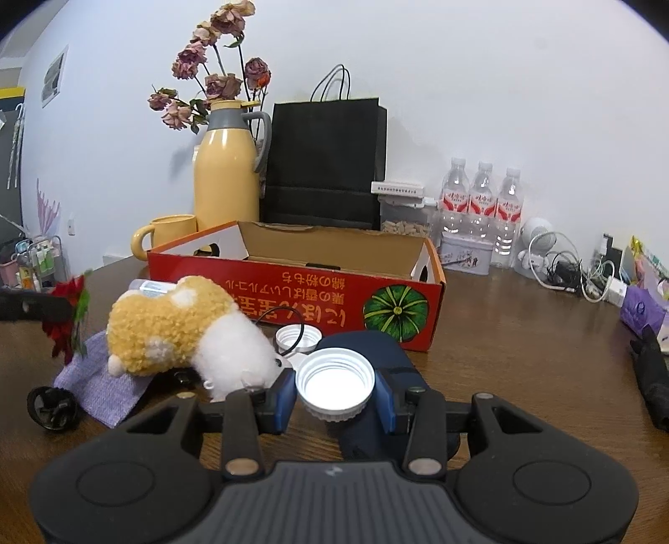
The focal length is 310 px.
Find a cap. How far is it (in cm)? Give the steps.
Position in the image: (335, 382)
Edges: (335, 347), (335, 422)
Span in pixels = 422 - 347 = 75 px
Physical span ≈ 3.6 cm
Distance = focal length × physical span / span in pixels = 310 × 3.6 / 75 = 14.9 cm
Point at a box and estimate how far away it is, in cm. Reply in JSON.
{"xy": [292, 301], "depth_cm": 29.3}
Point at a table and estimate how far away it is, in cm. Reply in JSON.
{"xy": [523, 356], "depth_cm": 28.5}
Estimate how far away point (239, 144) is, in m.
0.52
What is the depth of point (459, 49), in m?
0.49
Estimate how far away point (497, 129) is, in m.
0.55
